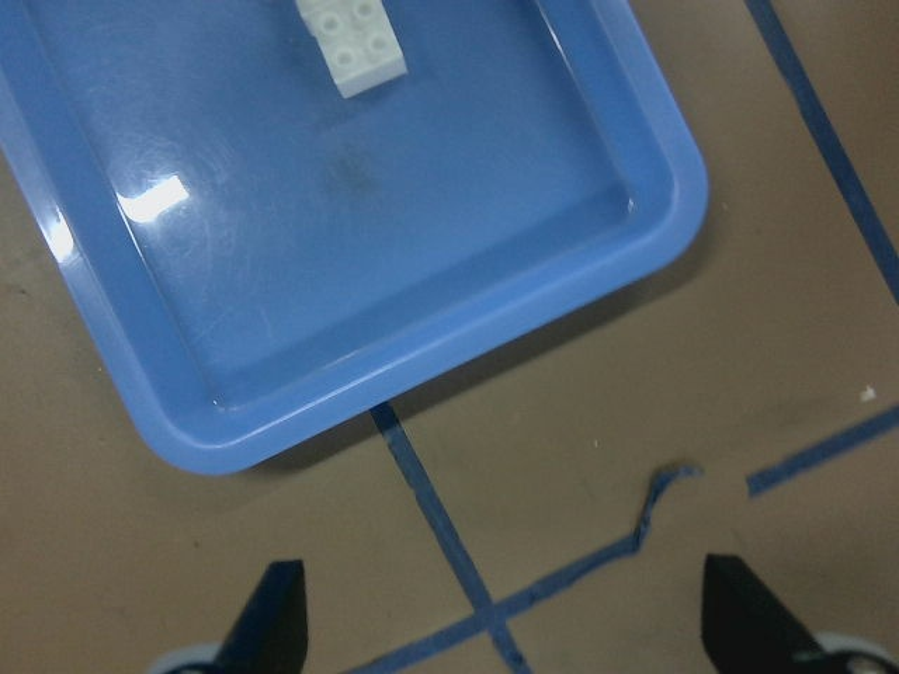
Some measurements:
Operator: Should you shift left or right to be lined up with the white block at [354, 34]?
Robot: left
Operator: Please estimate how far the white block at [354, 34] lies ahead of the gripper tips along its pointing axis. Give it in centimeters. A rough figure will do. Just the number.
Robot: 14
Operator: Up or down from the gripper's aim in the wrist cam: how far to the white block at [354, 34] (centimeters)? A rough figure will do. Just the number. Count up as positive.
Robot: 17
